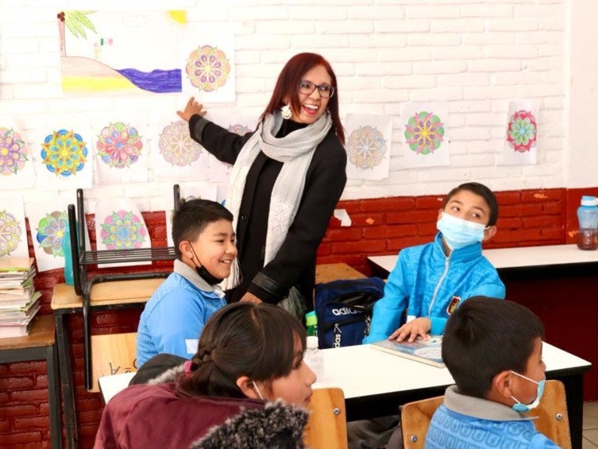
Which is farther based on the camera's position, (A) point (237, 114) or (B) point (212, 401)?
(A) point (237, 114)

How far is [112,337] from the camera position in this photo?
143 inches

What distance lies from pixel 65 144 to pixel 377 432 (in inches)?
75.8

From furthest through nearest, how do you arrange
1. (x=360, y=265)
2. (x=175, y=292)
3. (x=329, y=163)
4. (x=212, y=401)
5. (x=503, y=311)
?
(x=360, y=265) → (x=329, y=163) → (x=175, y=292) → (x=503, y=311) → (x=212, y=401)

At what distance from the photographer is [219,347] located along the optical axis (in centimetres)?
166

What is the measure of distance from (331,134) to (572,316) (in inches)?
74.9

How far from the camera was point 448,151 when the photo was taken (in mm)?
4229

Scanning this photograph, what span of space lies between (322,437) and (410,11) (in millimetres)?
2610

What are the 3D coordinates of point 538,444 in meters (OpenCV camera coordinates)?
(0.54, 0.50, 1.90)

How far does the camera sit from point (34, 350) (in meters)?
3.46

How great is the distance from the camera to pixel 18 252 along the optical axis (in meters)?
3.76

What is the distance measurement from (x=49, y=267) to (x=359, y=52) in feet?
5.80

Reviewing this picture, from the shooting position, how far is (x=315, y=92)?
3.34 meters

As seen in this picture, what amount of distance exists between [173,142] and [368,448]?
1.76 meters

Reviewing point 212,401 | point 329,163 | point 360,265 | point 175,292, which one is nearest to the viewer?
point 212,401

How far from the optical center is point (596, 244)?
4.28 metres

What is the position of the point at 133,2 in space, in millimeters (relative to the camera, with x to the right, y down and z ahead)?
(-738, -986, 3724)

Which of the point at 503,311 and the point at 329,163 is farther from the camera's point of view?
the point at 329,163

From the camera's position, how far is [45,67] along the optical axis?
12.1 ft

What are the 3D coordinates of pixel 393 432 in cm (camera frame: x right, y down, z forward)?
(29, 64, 257)

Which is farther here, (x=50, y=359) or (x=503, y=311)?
(x=50, y=359)

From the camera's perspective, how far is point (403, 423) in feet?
6.88

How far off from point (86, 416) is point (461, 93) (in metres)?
2.42
